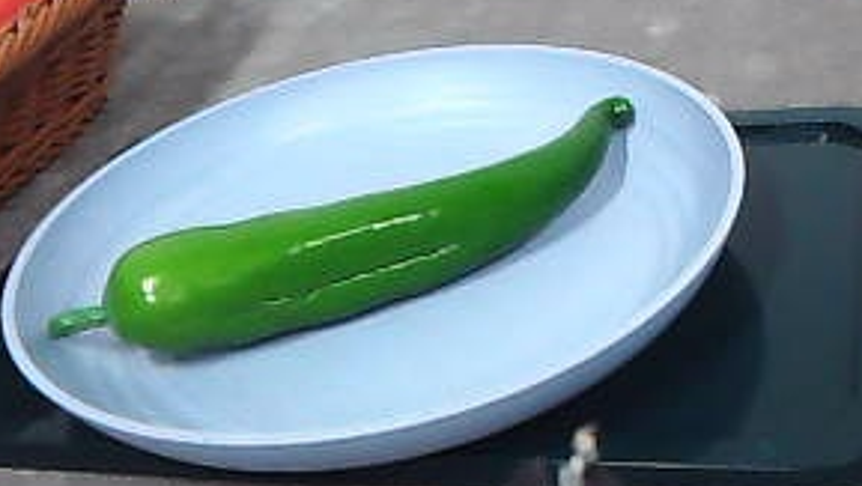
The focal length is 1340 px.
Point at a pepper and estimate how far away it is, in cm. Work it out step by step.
Location: (201, 287)
Edge pixels: (59, 336), (595, 172)
Span in pixels = sqrt((595 - 59)^2 + (336 - 172)^2) = 561 px
Actual span: about 15.0 cm
Distance = focal length * actual span / span in pixels = 1340 * 15.0 / 561 = 35.8 cm
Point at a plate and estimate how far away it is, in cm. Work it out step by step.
Location: (413, 377)
Edge pixels: (12, 358), (741, 163)
Span in pixels = sqrt((741 - 12)^2 + (358 - 163)^2) = 755 px
Actual span: about 18.6 cm
Distance = focal length * actual span / span in pixels = 1340 * 18.6 / 755 = 33.0 cm
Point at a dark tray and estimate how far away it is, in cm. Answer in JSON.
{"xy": [771, 392], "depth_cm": 31.9}
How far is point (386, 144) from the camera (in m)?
0.425
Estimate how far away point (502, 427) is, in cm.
32.1
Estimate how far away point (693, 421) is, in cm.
31.4
